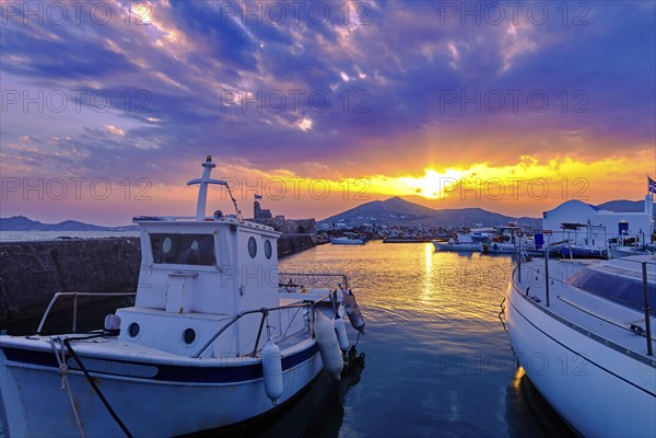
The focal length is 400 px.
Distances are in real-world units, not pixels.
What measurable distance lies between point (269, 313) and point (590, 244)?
53301 millimetres

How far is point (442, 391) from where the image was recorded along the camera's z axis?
33.1 ft

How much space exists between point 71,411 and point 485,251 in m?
66.5

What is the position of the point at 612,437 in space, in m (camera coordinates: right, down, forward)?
(3.79, 2.90, 5.34)

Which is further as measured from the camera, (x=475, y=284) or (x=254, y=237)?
(x=475, y=284)

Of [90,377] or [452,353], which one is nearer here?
[90,377]

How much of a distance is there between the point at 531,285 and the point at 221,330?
28.9 feet

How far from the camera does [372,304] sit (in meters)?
21.7

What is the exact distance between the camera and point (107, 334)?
814 cm

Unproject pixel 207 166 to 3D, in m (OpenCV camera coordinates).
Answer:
(-2.78, -1.19, 9.23)

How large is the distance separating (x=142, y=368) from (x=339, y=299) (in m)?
9.19

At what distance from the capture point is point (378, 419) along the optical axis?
28.9 ft

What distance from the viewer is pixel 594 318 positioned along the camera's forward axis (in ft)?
23.5

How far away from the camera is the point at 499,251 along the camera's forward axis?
6612cm

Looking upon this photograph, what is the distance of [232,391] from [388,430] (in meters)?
3.41

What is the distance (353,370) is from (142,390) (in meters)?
7.08

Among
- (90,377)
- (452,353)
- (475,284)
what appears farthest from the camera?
(475,284)

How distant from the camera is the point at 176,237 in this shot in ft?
27.8

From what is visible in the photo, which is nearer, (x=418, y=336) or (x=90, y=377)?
(x=90, y=377)

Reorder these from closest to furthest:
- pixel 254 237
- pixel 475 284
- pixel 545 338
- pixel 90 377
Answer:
pixel 90 377 → pixel 545 338 → pixel 254 237 → pixel 475 284

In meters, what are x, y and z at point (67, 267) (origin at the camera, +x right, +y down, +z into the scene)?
(-13.94, 2.60, 21.45)

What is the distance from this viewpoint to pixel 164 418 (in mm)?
6613

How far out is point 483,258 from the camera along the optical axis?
55406 millimetres
